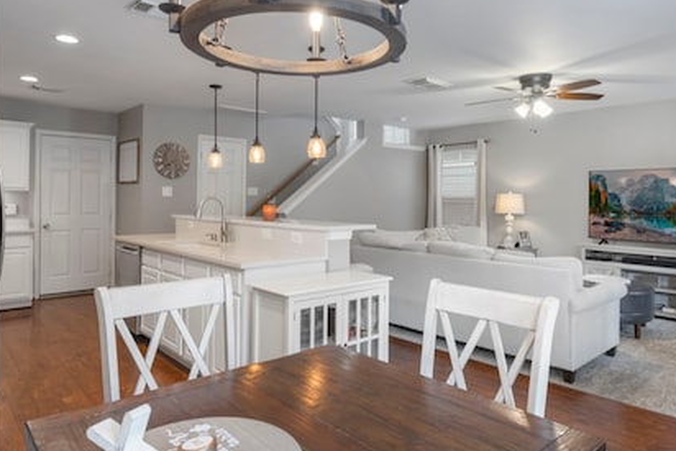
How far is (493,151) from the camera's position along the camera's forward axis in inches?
283

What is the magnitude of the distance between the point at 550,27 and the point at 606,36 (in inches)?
19.2

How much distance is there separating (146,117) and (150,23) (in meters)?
3.00

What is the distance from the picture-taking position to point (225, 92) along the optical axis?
537 cm

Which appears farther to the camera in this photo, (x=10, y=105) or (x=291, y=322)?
(x=10, y=105)

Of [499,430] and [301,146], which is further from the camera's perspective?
[301,146]

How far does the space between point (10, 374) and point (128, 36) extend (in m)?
2.61

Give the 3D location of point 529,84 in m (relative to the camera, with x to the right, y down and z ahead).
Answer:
(1.73, -1.28, 4.34)

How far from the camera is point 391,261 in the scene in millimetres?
4746

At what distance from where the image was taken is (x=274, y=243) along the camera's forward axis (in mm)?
3783

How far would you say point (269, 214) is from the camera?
171 inches

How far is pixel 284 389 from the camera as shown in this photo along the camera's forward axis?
58.7 inches

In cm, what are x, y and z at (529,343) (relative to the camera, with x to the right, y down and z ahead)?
(63, 38, 162)

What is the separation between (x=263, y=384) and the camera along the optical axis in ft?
4.99

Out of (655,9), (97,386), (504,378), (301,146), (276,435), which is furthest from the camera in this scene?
(301,146)

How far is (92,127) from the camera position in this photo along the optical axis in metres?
6.48

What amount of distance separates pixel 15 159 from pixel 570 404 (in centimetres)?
616

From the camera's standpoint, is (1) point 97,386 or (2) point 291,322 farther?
(1) point 97,386

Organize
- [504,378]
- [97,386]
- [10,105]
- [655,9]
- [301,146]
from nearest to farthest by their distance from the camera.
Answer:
1. [504,378]
2. [655,9]
3. [97,386]
4. [10,105]
5. [301,146]

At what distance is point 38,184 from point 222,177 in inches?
86.8

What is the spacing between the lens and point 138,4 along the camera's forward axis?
9.23ft

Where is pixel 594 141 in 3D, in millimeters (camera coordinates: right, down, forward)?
(3269, -1072, 6129)

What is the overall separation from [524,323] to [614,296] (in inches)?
109
